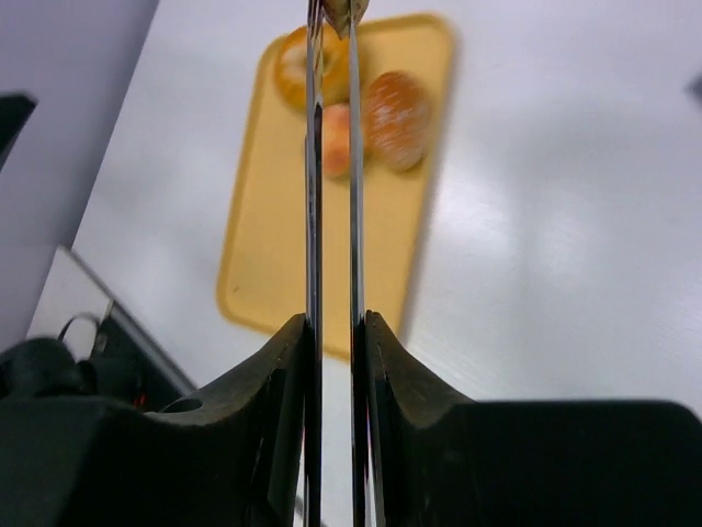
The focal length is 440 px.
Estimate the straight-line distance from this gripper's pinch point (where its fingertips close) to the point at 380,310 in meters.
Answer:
0.22

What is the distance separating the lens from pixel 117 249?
0.58m

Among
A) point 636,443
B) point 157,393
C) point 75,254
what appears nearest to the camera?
point 636,443

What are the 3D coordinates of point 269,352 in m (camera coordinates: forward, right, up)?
(0.107, -0.021, -0.021)

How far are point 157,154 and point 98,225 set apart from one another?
0.504 ft

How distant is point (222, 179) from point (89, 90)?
30.4 cm

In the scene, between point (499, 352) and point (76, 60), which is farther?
point (76, 60)

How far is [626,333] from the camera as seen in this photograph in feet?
0.91

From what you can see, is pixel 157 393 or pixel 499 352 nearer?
pixel 499 352

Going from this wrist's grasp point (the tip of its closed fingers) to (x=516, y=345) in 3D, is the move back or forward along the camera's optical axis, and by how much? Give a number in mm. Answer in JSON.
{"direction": "forward", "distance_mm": 161}

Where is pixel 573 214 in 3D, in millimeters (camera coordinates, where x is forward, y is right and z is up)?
(298, 152, 36)

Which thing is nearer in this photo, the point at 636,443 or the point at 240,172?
the point at 636,443

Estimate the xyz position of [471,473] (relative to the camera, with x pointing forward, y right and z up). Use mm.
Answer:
(33, 9, -16)

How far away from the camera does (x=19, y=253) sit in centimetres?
64.7

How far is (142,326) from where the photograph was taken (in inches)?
21.13

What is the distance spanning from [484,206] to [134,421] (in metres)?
0.32

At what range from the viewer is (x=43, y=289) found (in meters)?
0.68

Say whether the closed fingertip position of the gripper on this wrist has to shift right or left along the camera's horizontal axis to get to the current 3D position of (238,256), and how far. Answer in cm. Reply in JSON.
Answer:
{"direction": "left", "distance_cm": 11.5}

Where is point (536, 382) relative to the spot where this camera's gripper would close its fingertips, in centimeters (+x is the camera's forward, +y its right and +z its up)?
(15.2, 13.3, -6.2)

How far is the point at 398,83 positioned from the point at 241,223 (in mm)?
219

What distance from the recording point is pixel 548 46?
0.31 m

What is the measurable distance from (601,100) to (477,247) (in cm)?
13.0

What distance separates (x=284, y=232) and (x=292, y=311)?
0.08 metres

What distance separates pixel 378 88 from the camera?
13.21 inches

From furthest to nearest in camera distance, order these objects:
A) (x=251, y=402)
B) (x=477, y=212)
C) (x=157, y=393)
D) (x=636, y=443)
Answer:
(x=157, y=393) > (x=477, y=212) > (x=251, y=402) > (x=636, y=443)

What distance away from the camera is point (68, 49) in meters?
0.57

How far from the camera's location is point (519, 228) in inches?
12.42
